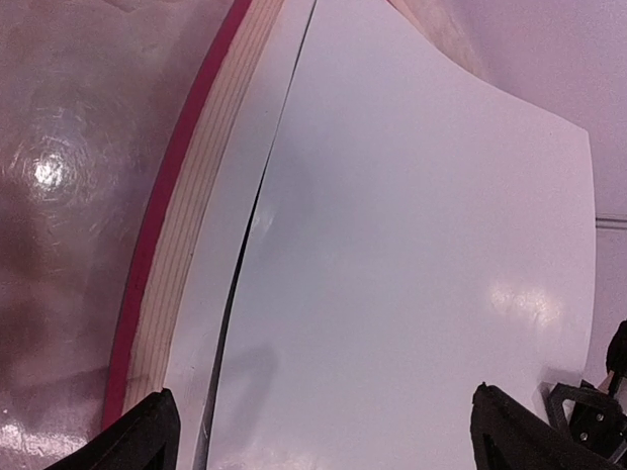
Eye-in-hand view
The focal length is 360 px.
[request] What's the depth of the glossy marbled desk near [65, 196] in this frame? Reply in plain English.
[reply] The glossy marbled desk near [65, 196] has a depth from the camera of 10 centimetres.
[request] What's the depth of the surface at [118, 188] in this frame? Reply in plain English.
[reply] The surface at [118, 188] has a depth from the camera of 11 centimetres.
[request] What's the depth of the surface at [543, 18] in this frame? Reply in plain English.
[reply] The surface at [543, 18] has a depth from the camera of 30 centimetres.
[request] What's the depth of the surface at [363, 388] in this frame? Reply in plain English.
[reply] The surface at [363, 388] has a depth from the camera of 21 centimetres.
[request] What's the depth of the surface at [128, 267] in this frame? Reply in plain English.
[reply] The surface at [128, 267] has a depth from the camera of 12 centimetres.
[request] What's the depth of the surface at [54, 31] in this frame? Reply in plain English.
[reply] The surface at [54, 31] has a depth from the camera of 9 centimetres.
